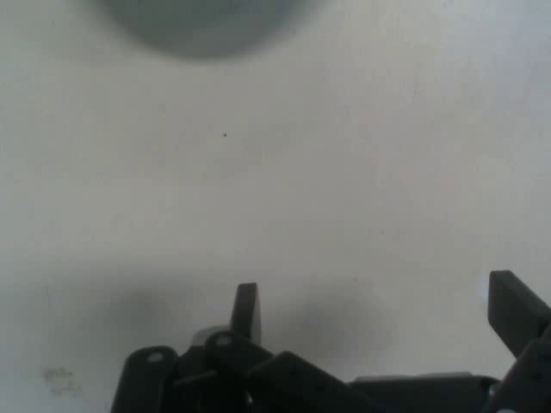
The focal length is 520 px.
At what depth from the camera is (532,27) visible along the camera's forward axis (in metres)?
0.29

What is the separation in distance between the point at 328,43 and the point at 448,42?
0.07 meters

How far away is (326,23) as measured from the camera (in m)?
0.29

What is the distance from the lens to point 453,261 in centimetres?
31.1

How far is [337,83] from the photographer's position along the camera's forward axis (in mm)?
294

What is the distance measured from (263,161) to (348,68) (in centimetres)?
7.0

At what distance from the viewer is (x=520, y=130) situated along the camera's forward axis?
30.0 cm

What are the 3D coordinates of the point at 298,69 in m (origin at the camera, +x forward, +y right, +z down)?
(0.293, 0.012, -0.077)

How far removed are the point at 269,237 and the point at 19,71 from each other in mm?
167

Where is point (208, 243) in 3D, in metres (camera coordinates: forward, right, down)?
(0.307, -0.040, 0.023)

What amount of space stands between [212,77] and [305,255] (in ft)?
0.38

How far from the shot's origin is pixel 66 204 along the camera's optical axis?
0.30 m

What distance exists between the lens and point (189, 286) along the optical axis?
12.23 inches

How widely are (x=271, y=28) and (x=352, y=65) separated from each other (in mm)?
49

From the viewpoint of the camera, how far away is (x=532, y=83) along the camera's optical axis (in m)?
0.30

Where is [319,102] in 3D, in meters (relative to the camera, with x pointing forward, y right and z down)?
(0.296, 0.025, -0.059)

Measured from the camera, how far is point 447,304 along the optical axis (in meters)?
0.32

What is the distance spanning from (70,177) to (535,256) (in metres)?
0.28
